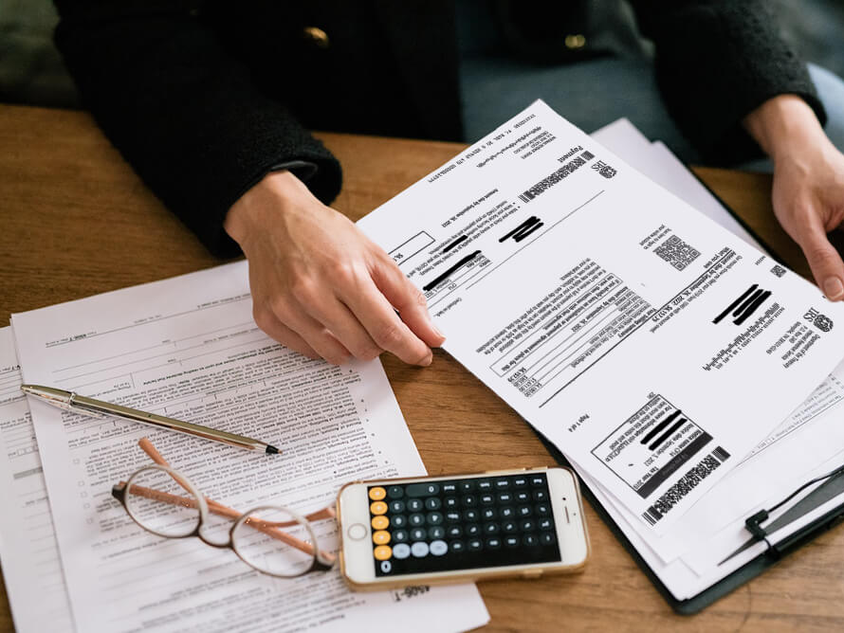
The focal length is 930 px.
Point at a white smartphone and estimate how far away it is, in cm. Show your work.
Pixel: (462, 528)
Opposite edges: (342, 537), (585, 518)
Apparent span = sqrt((585 - 342)^2 + (537 - 518)^2) = 244 px
True span: about 12.7 cm
Depth = focal length * true span / apparent span = 930 * 12.7 / 244 = 48.4 cm
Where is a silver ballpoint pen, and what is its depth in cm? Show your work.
Pixel: (139, 417)
Opposite edges: (20, 387), (280, 451)
Apparent span = sqrt((280 - 20)^2 + (451 - 387)^2) = 268 px
True span: about 14.9 cm
Depth = focal length * true span / apparent span = 930 * 14.9 / 268 = 51.7 cm
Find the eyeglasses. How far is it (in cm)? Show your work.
Pixel: (222, 523)
Opposite edges: (118, 483), (334, 561)
Apparent span = sqrt((334 - 118)^2 + (561 - 483)^2) = 230 px
True span: about 12.0 cm
Depth = focal length * true span / apparent span = 930 * 12.0 / 230 = 48.5 cm
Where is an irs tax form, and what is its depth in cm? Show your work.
Pixel: (609, 310)
Opposite edges: (419, 181), (779, 420)
Apparent span = sqrt((779 - 419)^2 + (420 - 181)^2) = 432 px
True span: about 25.4 cm
Depth = focal length * true span / apparent span = 930 * 25.4 / 432 = 54.7 cm
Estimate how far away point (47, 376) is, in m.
0.535
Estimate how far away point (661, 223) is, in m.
0.576
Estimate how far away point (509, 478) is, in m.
0.500
